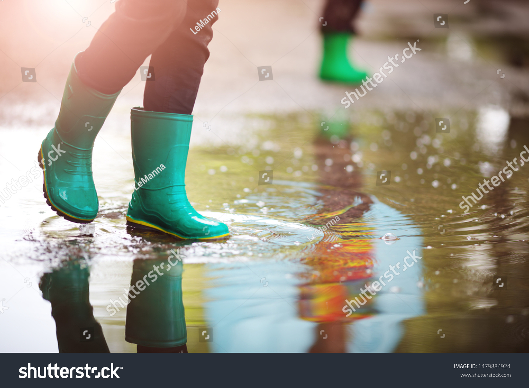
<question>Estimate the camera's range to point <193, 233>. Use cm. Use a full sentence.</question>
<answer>The distance from the camera to point <193, 233> is 138.0 centimetres.</answer>
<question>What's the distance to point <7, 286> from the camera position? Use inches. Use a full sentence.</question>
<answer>Along the camera's viewing axis, point <7, 286> is 46.5 inches out.</answer>
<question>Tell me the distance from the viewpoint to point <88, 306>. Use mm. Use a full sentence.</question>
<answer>From the lens, point <88, 306> is about 1136 millimetres away.</answer>
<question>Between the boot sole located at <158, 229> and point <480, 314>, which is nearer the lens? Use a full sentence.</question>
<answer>Between point <480, 314> and the boot sole located at <158, 229>, the one closer to the camera is point <480, 314>.</answer>
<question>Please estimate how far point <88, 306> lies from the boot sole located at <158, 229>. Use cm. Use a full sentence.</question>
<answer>Point <88, 306> and the boot sole located at <158, 229> are 30.1 centimetres apart.</answer>
